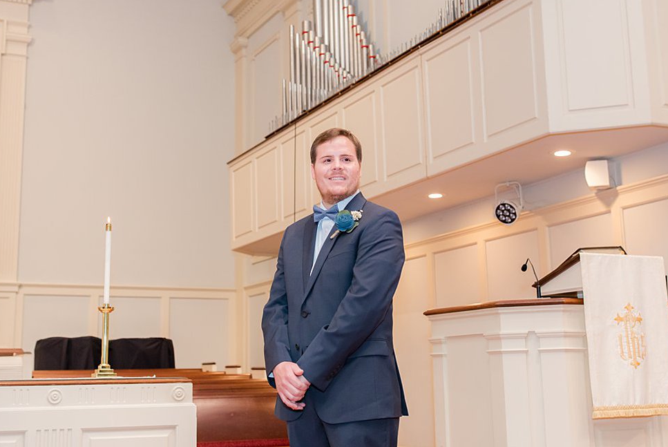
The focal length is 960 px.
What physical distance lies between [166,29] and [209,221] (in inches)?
88.3

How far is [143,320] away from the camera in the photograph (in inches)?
396

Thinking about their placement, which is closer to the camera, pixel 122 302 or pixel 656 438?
pixel 656 438

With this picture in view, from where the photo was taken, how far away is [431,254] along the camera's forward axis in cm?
788

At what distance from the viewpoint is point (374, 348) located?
110 inches

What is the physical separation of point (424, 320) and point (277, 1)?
4.06 metres

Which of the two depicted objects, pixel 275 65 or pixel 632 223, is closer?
pixel 632 223

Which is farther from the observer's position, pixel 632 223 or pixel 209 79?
pixel 209 79

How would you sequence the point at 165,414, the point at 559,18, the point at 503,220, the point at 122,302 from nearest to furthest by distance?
1. the point at 165,414
2. the point at 559,18
3. the point at 503,220
4. the point at 122,302

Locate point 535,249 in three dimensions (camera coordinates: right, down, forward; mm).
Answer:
(1391, 180, 6654)

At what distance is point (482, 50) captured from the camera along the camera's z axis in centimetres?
595

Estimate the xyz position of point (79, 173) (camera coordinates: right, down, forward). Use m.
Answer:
(-2.67, -0.53, 9.99)

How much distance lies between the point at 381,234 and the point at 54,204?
7.57 m

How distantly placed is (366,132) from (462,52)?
132 centimetres

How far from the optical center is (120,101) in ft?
33.8

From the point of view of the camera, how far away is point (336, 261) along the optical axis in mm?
2898

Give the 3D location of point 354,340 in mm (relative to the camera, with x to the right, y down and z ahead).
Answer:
(56, 330, 2726)

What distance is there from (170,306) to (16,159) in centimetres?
222

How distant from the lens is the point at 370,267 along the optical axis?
2.80m

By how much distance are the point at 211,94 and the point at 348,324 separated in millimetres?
8477

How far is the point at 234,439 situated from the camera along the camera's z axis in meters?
6.06

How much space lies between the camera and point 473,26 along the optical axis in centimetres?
605

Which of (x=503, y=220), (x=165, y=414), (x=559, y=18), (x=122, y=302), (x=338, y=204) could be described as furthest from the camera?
(x=122, y=302)
